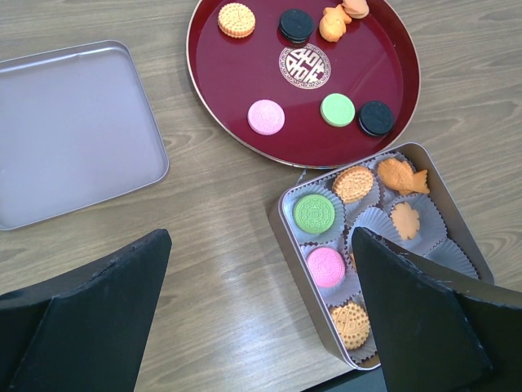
[request] Scrolling through this picture from its upper end, which of the orange cookie at (236, 20) or the pink cookie at (325, 261) do you come across first?
[reply] the orange cookie
[request] To slide the orange cookie at (236, 20) until it touches the pink cookie at (325, 261), which way, right or left, must the orange cookie at (236, 20) be pushed as seen in the image?
[reply] right
[request] To drag the orange cookie at (236, 20) away from the pink cookie at (325, 261), should I pull it leftward in the picture?
[reply] yes
